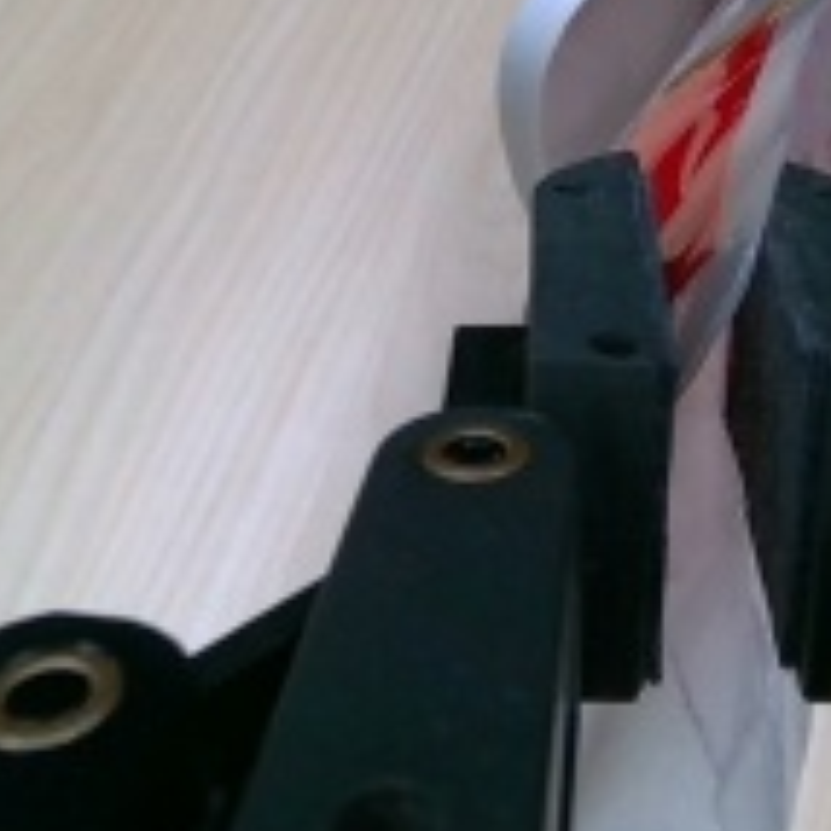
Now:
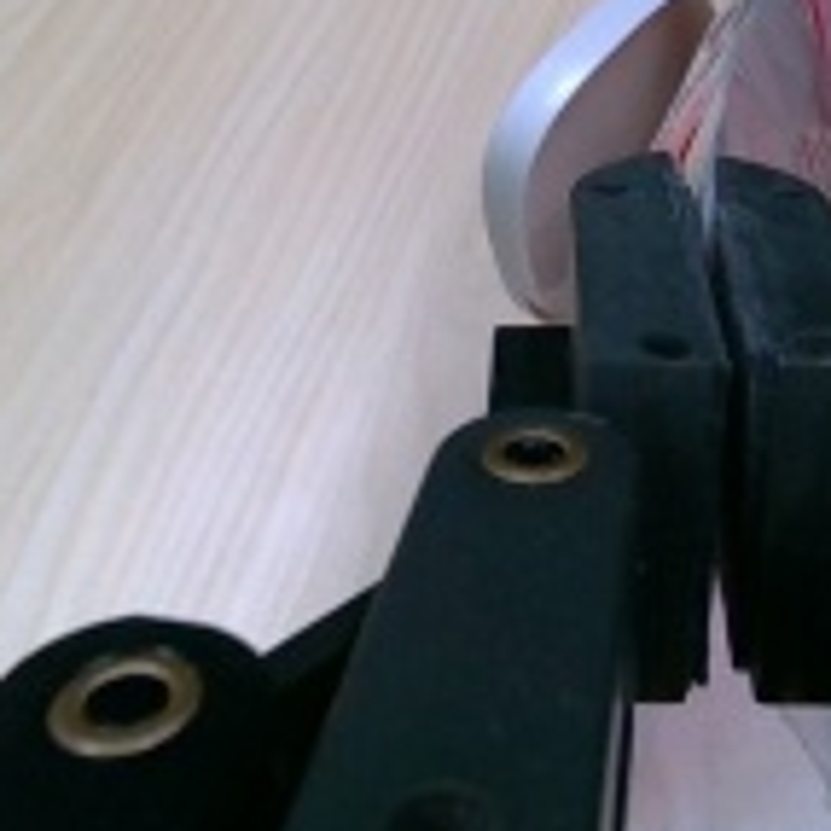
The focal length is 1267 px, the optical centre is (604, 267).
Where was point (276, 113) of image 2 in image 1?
[287, 40]
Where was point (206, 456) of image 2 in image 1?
[211, 383]
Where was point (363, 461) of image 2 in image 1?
[371, 391]
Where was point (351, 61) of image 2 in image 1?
out of view
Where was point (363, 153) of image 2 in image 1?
[375, 82]
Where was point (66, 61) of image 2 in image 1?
out of view
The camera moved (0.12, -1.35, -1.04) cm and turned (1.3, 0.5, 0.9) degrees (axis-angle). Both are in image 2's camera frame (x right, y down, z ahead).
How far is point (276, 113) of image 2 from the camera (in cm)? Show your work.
In image 1: (287, 40)
Lens distortion: small
Corrected for the turn = (287, 40) rotated by (-1.3, -0.5, -0.9) degrees = (273, 74)
Disparity in y = 74 - 113 = -39 px
Pixels from centre = 74 - 267 = -193 px
Depth = (focal length * move down - pixels from centre * move ahead) / disparity = (1267 * (-1.35) - (-193) * (-1.04)) / (-39) = (-1710.45 - 200.72) / (-39) = -1911.17 / (-39) = 49.0 cm
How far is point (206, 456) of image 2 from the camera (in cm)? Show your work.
In image 1: (211, 383)
Lens distortion: small
Corrected for the turn = (211, 383) rotated by (-1.3, -0.5, -0.9) degrees = (200, 419)
Disparity in y = 419 - 456 = -37 px
Pixels from centre = 419 - 267 = 152 px
Depth = (focal length * move down - pixels from centre * move ahead) / disparity = (1267 * (-1.35) - 152 * (-1.04)) / (-37) = (-1710.45 - (-158.08)) / (-37) = -1552.37 / (-37) = 42.0 cm
